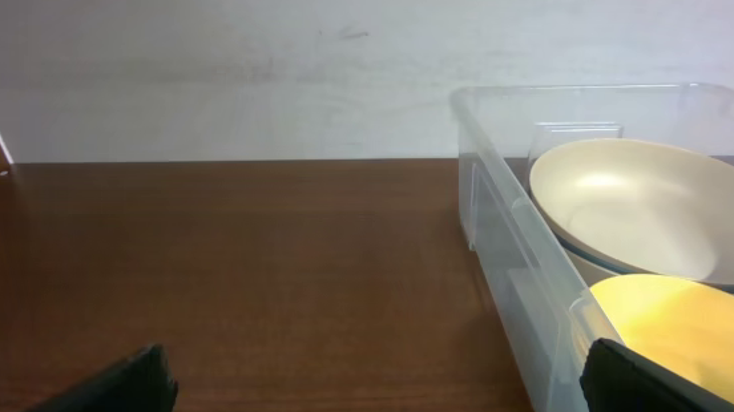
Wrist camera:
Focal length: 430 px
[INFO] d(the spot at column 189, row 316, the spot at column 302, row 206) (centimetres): 19.4
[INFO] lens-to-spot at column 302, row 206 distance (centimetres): 51.6
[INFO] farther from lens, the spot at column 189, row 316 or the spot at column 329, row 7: spot at column 329, row 7
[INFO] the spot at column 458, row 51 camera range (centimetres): 56.2
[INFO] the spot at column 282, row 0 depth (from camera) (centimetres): 54.2
